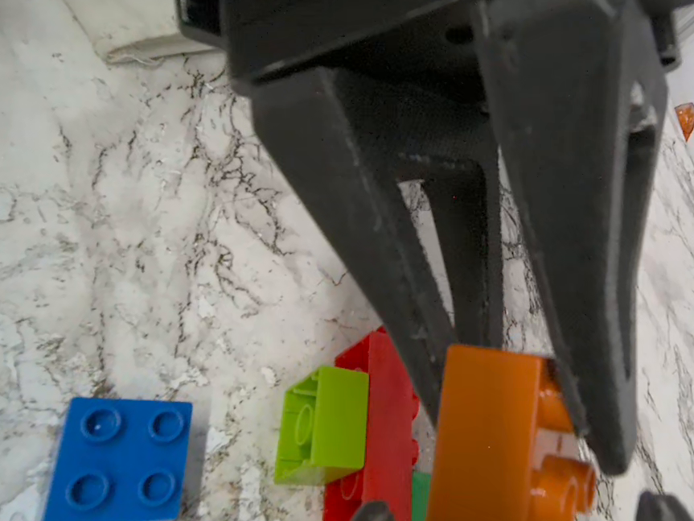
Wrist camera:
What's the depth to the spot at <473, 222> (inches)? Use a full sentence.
The spot at <473, 222> is at a depth of 5.0 inches.
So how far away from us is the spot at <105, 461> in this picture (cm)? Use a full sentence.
In camera coordinates, the spot at <105, 461> has a depth of 18.0 centimetres.
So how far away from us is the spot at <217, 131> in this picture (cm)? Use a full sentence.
Seen from the camera, the spot at <217, 131> lies at a depth of 26.4 centimetres.
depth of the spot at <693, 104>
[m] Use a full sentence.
The spot at <693, 104> has a depth from the camera of 0.586 metres.
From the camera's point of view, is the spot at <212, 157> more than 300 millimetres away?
no
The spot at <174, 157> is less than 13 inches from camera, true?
yes
